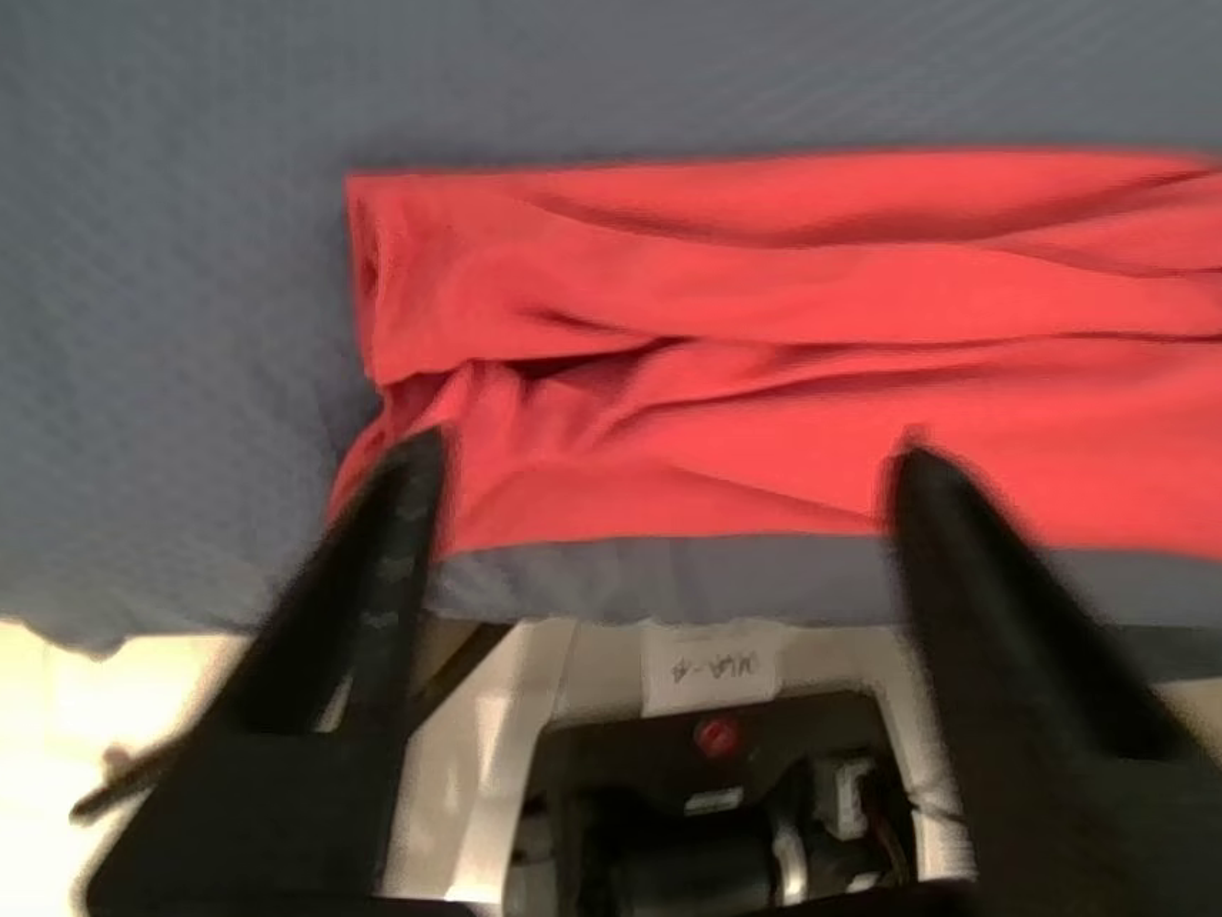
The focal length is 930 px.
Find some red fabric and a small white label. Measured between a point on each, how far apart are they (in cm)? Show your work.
Red fabric: pixel (1185, 337), depth ≈ 32.5 cm
Small white label: pixel (710, 663), depth ≈ 66.4 cm
Gap in the image plane ≈ 21.4 cm
Depth gap = 66.4 − 32.5 = 33.9 cm
Distance = √(gap in the image plane² + depth gap²) = √(21.4² + 33.9²) = 40.1 cm
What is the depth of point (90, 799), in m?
0.760
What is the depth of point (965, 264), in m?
0.286
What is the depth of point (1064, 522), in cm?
33.4
